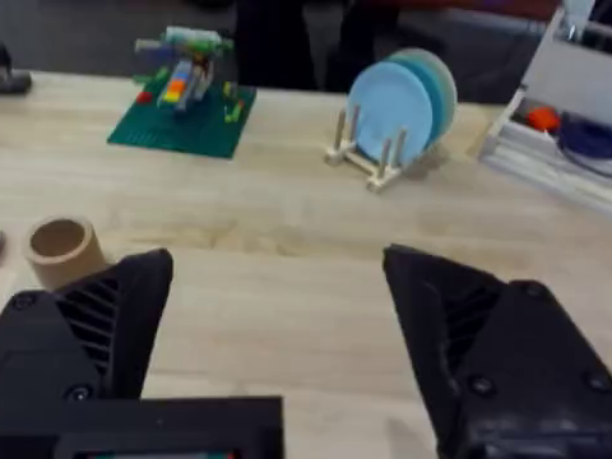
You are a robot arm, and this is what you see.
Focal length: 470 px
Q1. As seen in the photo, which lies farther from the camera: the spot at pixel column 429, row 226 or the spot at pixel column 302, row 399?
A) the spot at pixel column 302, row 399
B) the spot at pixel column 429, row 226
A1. B)

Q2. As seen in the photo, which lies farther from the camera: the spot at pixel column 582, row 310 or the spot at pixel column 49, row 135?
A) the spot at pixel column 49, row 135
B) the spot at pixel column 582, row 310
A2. A)

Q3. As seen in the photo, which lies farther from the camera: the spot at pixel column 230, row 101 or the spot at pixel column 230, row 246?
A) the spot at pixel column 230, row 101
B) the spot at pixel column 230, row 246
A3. A)

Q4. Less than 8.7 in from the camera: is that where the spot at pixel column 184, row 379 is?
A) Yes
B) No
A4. B)

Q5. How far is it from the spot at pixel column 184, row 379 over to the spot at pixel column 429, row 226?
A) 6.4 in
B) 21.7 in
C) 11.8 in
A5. C)

